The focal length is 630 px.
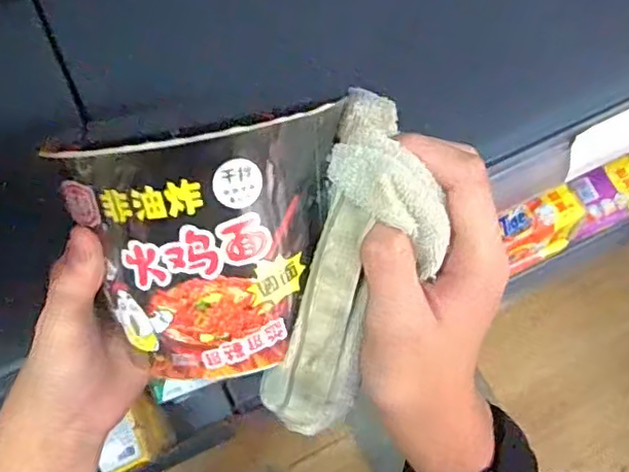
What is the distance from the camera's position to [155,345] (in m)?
0.257

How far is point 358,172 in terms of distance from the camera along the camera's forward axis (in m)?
0.244

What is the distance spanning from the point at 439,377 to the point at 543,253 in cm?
48.1

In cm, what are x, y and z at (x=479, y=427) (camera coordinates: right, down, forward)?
(7.3, 8.5, 27.9)

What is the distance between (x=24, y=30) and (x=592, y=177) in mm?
609

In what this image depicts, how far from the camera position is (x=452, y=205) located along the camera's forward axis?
257 mm

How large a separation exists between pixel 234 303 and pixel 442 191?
0.312 feet

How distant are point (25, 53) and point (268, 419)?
54.8 centimetres

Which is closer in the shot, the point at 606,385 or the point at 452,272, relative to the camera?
the point at 452,272

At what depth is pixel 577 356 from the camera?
0.863 m

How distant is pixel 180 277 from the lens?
0.240m

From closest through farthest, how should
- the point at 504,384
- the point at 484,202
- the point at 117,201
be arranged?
the point at 117,201 → the point at 484,202 → the point at 504,384

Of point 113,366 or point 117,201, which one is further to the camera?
point 113,366

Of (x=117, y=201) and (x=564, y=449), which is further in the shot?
(x=564, y=449)

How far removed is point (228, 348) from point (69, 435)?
0.352 feet

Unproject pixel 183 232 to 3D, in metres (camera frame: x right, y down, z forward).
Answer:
(-0.048, -0.001, 0.231)

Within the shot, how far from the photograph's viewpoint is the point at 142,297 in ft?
0.813

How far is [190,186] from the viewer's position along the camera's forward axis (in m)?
0.225

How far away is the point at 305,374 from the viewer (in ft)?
0.872

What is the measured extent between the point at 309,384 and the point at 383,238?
74mm

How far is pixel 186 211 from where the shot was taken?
0.228 metres

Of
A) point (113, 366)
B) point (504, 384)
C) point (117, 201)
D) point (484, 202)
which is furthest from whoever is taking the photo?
point (504, 384)

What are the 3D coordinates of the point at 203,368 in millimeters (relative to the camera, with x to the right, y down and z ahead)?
(-46, 54, 256)
